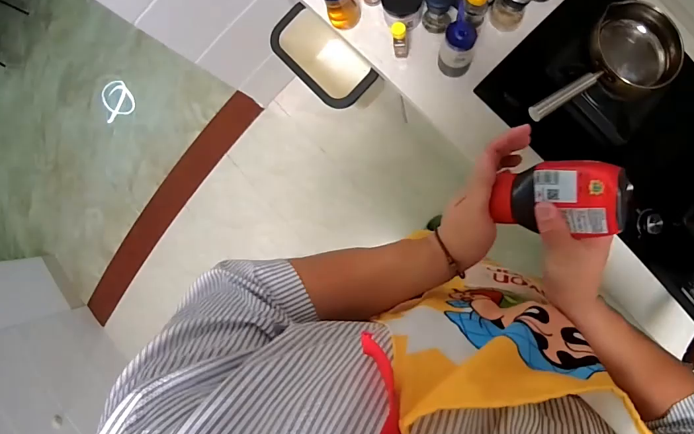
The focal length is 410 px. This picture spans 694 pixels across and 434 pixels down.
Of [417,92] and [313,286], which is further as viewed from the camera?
[417,92]

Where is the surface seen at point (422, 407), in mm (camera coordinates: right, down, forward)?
(37, 109, 211)

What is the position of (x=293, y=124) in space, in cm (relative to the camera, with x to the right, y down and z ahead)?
(-22.6, -36.9, 163.2)

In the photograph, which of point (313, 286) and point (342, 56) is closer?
point (313, 286)

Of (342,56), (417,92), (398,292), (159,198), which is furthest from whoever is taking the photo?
(159,198)

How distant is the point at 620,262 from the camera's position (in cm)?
65.7

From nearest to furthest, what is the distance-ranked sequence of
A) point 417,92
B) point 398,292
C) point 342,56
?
point 398,292
point 417,92
point 342,56

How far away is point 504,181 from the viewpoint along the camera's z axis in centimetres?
38.1

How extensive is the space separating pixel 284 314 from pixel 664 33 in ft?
2.535

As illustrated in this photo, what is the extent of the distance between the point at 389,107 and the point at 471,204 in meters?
1.049

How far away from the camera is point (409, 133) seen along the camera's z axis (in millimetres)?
1332

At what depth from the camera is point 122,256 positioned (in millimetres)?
1966

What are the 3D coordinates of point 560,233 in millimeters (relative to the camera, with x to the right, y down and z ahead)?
(194, 18, 341)

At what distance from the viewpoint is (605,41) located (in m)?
0.624

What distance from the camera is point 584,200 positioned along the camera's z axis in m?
0.322

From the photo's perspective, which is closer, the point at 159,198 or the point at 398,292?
the point at 398,292

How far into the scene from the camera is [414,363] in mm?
280

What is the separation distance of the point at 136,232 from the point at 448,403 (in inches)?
80.51

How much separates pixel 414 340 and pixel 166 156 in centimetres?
177.9

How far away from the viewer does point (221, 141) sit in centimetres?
174.2

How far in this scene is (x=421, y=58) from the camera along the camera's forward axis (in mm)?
721

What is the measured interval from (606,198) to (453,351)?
18.9 cm

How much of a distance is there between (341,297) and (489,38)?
1.918ft
